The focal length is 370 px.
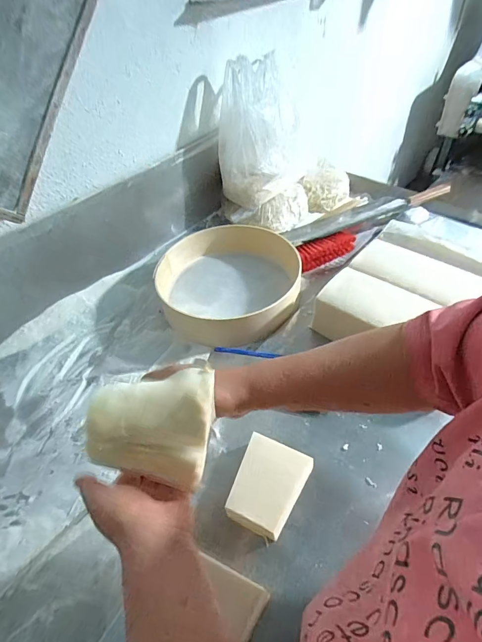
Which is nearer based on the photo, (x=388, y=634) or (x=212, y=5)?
(x=388, y=634)

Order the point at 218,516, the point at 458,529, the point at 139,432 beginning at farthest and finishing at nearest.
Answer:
1. the point at 218,516
2. the point at 139,432
3. the point at 458,529

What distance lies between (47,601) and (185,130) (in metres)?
0.86

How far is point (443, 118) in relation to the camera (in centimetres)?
159.5

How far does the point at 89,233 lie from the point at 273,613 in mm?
718

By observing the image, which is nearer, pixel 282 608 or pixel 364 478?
pixel 282 608

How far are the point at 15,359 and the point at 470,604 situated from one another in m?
0.76

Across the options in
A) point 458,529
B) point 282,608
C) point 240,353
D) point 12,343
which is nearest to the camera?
point 458,529

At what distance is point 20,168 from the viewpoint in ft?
1.91

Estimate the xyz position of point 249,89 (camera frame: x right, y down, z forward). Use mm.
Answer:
(19, -505, 818)

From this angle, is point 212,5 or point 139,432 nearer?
point 139,432

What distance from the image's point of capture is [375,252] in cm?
69.1

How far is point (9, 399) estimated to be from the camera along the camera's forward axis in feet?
2.13

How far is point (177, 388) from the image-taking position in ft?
1.11

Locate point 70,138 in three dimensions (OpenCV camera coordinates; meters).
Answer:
(-0.308, -0.330, 0.678)

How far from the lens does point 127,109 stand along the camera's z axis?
732 mm

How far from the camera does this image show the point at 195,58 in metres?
0.80

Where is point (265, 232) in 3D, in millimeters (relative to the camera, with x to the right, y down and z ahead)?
(55, -196, 826)

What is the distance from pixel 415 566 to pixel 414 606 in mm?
20

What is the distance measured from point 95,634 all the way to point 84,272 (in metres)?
0.64

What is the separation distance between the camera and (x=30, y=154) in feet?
1.91

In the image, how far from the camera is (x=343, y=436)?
1.800ft

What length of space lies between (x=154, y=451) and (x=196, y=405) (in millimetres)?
57
